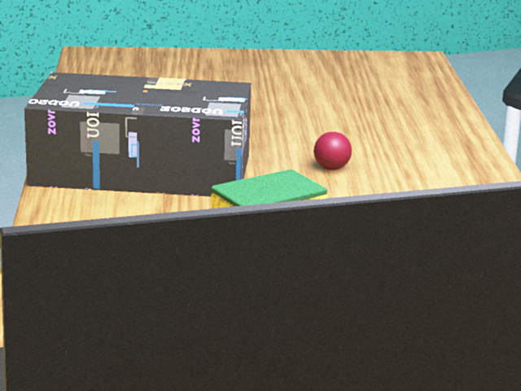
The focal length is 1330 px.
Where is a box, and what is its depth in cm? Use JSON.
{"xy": [137, 133], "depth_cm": 127.9}
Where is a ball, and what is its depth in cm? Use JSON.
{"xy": [332, 151], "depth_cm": 135.2}
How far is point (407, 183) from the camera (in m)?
1.35
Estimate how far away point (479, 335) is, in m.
0.80
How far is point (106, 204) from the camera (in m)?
1.27
